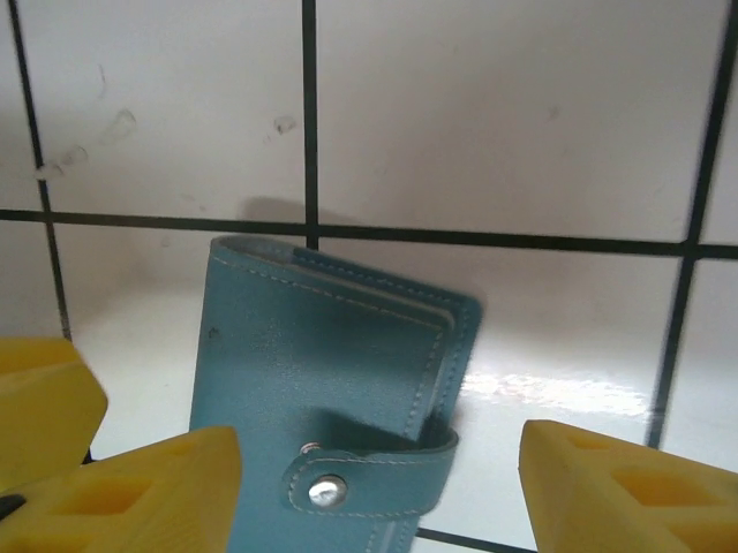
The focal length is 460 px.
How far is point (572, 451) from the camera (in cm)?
7.4
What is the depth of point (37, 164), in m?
0.155
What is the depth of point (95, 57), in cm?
14.0
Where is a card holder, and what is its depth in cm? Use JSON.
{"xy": [331, 360], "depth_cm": 12.3}
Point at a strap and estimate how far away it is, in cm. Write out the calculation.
Location: (396, 484)
Opposite edges: (283, 495), (449, 470)
Size in the image = sqrt((449 - 283)**2 + (495 - 470)**2) = 168 px
Actual size ~ 4.6 cm
Distance from the camera = focal length * actual size / size in the image = 460 * 4.6 / 168 = 12.6 cm
